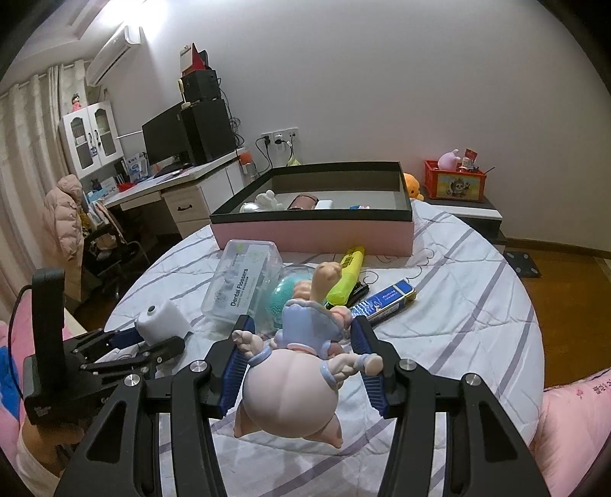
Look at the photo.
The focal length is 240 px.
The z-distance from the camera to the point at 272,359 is 82 mm.
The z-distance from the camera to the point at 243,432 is 81 mm.
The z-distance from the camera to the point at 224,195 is 1228 mm.
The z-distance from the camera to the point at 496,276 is 195 mm.
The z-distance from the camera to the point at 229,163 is 1256 mm.
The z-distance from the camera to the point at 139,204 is 1219 mm.
